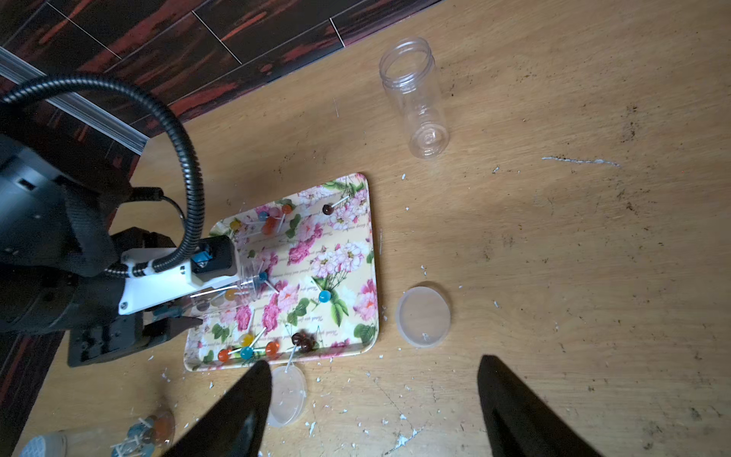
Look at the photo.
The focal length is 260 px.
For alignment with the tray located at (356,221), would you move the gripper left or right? left
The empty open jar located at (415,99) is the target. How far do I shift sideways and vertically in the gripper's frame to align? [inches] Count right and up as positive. [+1.7, +3.1]
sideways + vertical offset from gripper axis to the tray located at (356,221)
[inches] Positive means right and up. [-0.8, -2.2]
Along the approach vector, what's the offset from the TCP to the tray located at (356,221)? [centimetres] 24.0
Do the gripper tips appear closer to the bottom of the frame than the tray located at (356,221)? yes
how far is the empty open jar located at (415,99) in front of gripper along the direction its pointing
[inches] 8.6
